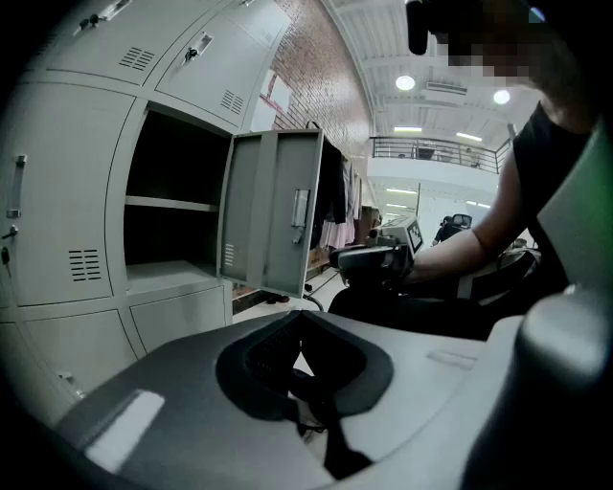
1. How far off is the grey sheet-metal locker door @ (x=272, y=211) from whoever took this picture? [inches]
13.6 in
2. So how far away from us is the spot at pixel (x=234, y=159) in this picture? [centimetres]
34.9 cm
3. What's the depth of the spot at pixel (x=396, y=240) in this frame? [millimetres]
231 mm
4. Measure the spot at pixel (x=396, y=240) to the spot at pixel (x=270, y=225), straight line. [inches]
10.9 in
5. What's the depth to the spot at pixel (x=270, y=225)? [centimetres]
35.1 cm
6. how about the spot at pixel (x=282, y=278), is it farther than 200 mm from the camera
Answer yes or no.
Yes
